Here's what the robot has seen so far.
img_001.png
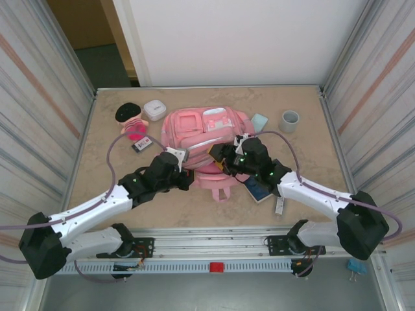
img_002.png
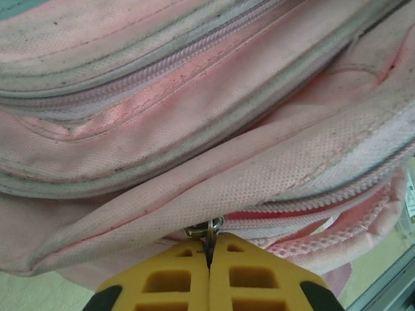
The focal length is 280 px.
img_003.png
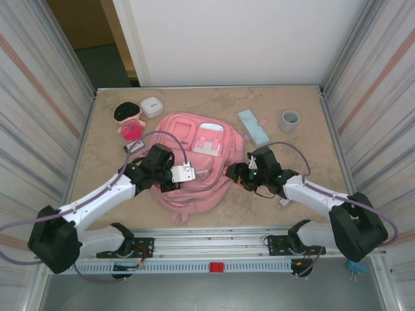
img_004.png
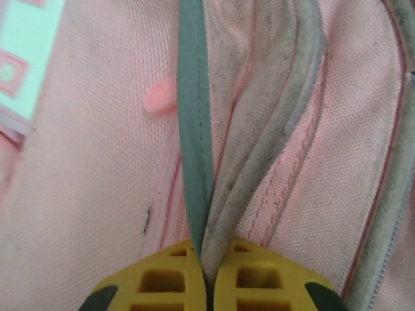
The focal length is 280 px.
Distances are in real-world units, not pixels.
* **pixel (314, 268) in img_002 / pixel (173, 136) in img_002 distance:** 8 centimeters.
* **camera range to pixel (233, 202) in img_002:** 8 centimeters.
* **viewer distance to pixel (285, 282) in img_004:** 6 centimeters.
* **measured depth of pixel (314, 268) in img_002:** 13 centimeters.
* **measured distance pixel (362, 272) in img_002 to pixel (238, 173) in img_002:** 30 centimeters.
